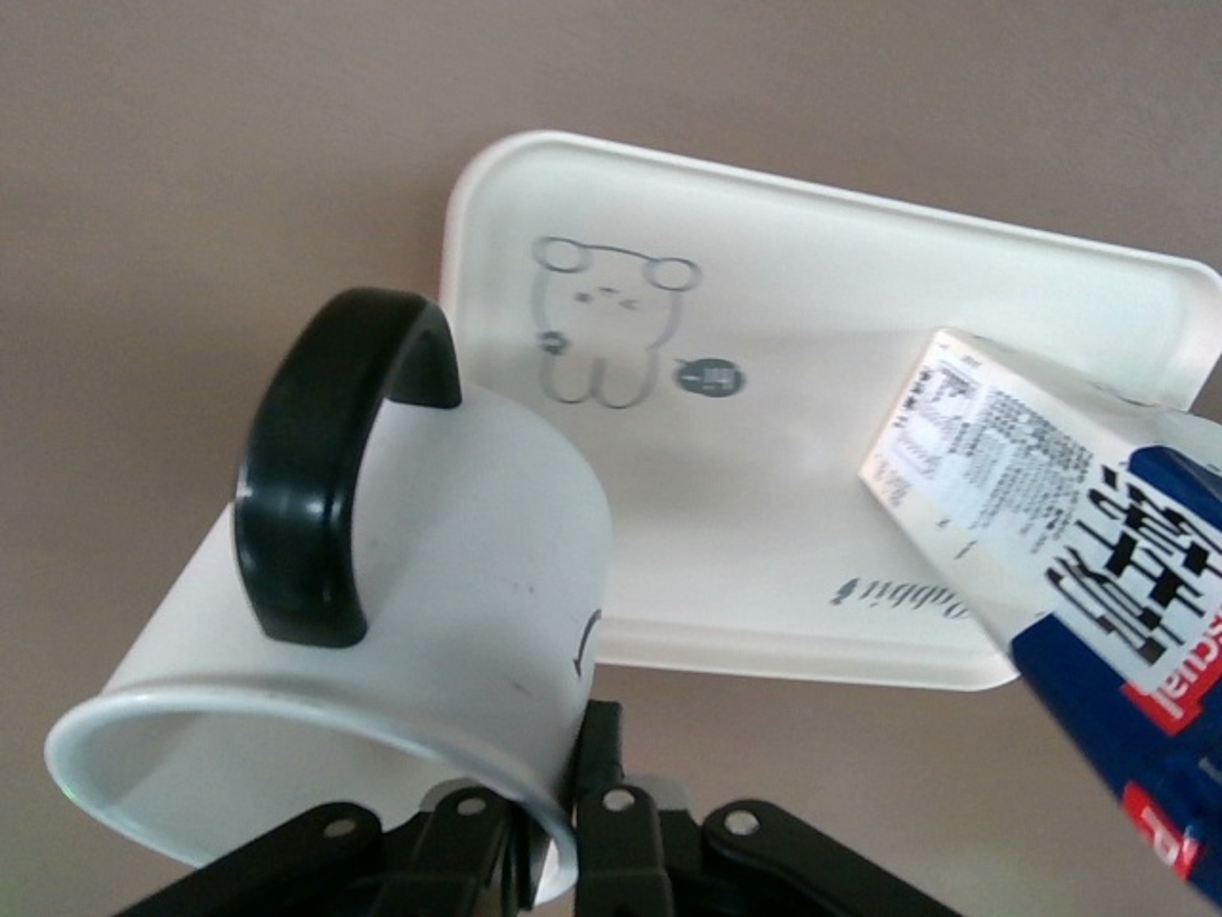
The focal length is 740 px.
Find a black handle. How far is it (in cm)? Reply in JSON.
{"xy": [327, 461], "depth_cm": 9.8}
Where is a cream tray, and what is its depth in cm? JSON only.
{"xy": [764, 251], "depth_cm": 27.2}
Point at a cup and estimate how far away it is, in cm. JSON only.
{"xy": [384, 633], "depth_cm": 11.8}
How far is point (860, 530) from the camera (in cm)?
33.6
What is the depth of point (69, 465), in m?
0.29
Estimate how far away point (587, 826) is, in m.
0.11
